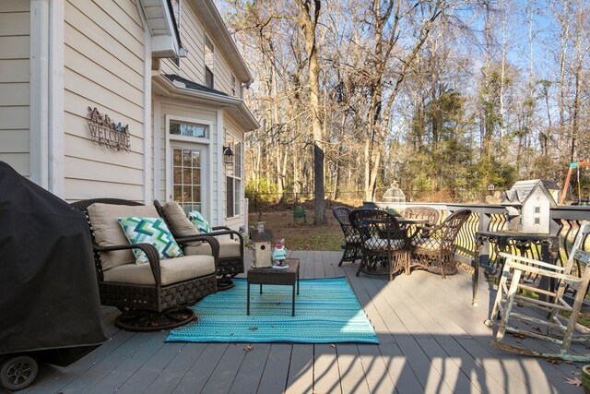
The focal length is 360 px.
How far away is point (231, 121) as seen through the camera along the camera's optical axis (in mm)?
7512

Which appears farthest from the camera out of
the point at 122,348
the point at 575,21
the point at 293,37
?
the point at 575,21

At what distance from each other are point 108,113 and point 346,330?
2.96 metres

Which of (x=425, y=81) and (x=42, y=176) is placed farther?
(x=425, y=81)

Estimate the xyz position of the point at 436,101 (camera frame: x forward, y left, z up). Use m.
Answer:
(19.39, -7.61, 5.16)

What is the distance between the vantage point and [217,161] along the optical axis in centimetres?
631

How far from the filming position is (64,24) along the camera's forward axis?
2861 mm

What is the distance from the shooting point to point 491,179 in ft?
61.8

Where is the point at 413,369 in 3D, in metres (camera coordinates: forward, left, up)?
(2.16, -0.71, -1.03)

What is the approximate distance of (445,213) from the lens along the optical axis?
655cm

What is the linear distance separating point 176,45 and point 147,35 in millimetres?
344

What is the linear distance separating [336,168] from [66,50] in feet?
67.7

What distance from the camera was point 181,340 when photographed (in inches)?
99.3

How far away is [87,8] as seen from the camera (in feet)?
10.4

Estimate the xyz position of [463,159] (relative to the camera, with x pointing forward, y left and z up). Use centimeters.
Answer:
(1933, -902, 203)

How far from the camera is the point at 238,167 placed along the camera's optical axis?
855cm

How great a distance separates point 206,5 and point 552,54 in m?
21.0

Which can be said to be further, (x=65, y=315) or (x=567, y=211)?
(x=567, y=211)

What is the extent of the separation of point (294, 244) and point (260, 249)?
496 centimetres

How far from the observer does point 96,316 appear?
79.5 inches

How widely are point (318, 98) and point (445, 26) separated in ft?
22.5

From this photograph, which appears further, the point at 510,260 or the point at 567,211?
the point at 567,211

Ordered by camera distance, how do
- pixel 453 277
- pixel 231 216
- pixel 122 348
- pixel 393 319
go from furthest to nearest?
pixel 231 216
pixel 453 277
pixel 393 319
pixel 122 348
